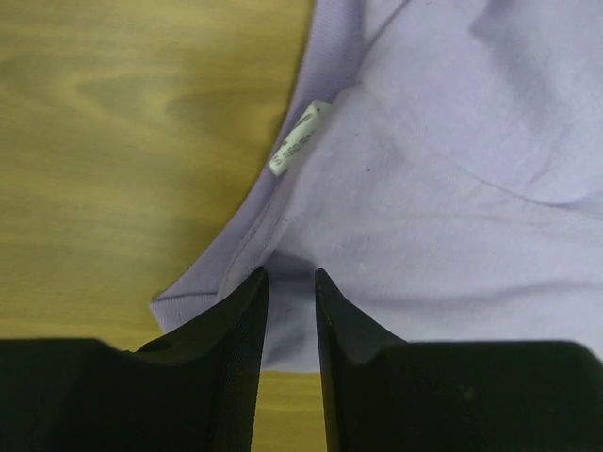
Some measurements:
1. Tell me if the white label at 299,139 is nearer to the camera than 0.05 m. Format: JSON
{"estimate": false}
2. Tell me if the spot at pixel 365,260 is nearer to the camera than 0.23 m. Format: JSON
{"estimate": true}
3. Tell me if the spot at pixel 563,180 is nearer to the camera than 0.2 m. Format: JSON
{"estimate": true}
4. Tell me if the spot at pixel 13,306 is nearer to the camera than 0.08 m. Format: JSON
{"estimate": false}
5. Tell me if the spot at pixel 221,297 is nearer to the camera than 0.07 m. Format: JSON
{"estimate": false}
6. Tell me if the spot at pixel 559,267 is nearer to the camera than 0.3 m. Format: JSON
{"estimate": true}
